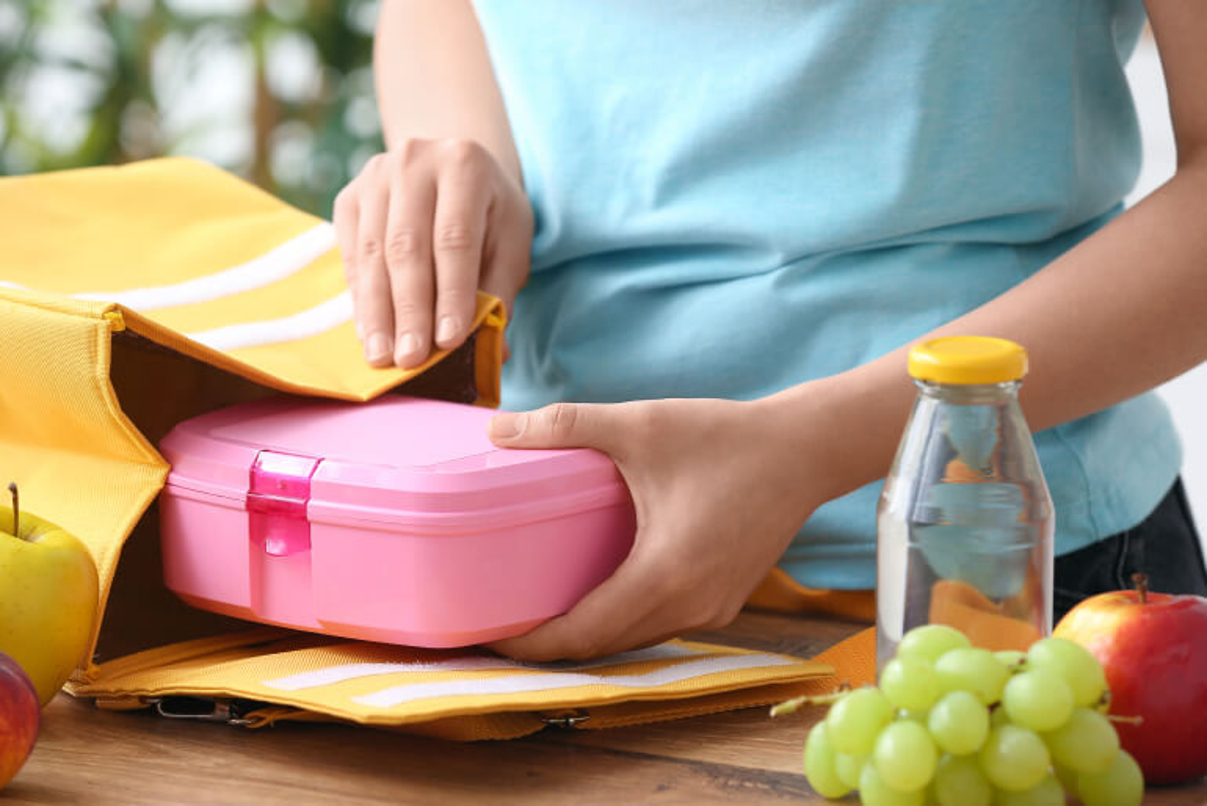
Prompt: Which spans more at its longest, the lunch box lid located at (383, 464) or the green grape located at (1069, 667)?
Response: the lunch box lid

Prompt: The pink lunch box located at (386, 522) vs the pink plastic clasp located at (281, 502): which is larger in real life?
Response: the pink lunch box

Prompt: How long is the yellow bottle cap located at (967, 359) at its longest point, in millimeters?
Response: 38 mm

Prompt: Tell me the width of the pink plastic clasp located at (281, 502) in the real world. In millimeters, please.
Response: 22 mm

